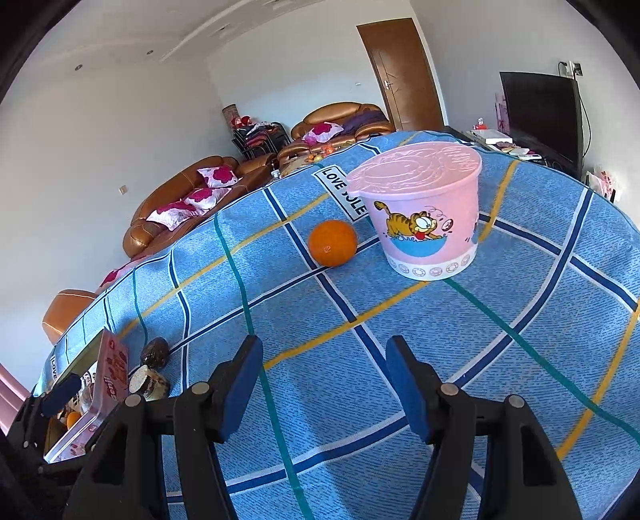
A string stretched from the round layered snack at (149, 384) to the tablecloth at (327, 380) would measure 15.8 cm.
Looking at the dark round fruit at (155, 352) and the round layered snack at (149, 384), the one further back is the dark round fruit.
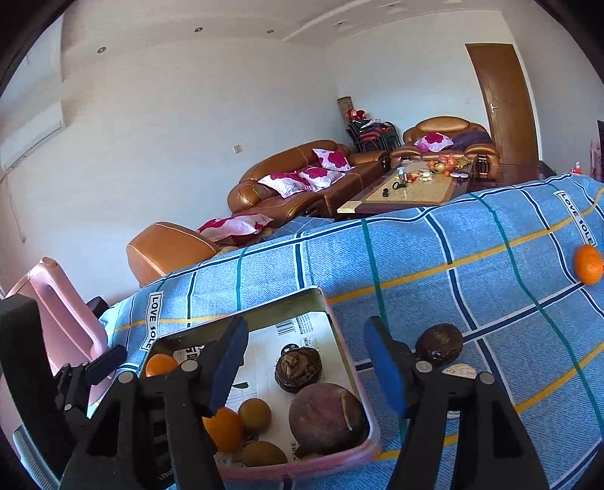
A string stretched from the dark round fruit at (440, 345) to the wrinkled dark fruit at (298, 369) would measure 10.7 cm.
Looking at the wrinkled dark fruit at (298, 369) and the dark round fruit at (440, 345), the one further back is the wrinkled dark fruit.
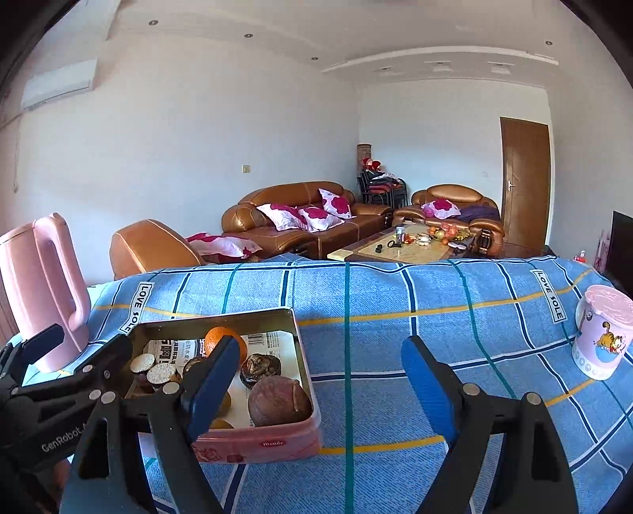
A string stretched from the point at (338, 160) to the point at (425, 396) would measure 399.5 cm.
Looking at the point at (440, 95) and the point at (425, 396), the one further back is the point at (440, 95).
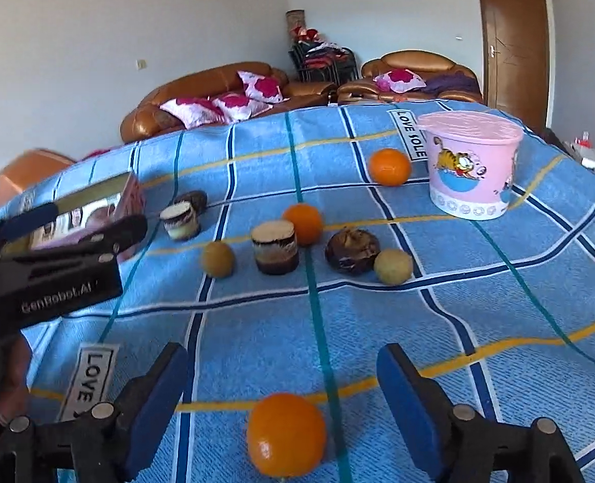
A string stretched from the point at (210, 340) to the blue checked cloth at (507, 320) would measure 18.7 cm.
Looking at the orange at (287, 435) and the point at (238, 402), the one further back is the point at (238, 402).
